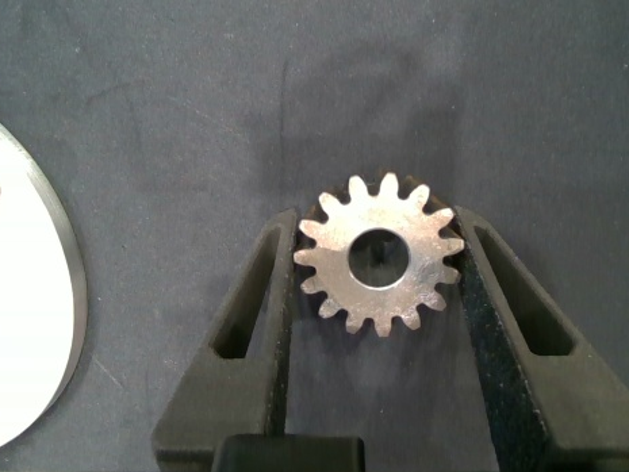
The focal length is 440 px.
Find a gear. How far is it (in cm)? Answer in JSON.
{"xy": [382, 214], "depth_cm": 10.8}
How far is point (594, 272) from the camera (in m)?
0.130
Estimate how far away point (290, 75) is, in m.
0.121
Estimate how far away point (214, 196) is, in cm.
13.1
